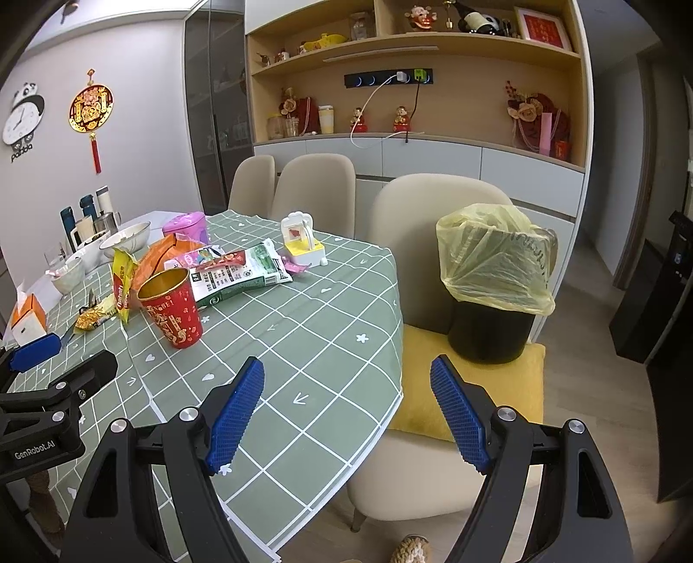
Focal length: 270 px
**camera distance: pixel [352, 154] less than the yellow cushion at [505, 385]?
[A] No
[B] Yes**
A

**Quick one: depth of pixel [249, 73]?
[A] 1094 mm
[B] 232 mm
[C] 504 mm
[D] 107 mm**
A

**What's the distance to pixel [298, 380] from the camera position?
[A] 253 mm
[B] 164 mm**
A

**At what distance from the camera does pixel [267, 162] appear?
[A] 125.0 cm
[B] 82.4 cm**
A

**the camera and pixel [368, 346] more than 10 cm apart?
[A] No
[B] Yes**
B

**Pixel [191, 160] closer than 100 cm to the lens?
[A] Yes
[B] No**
B

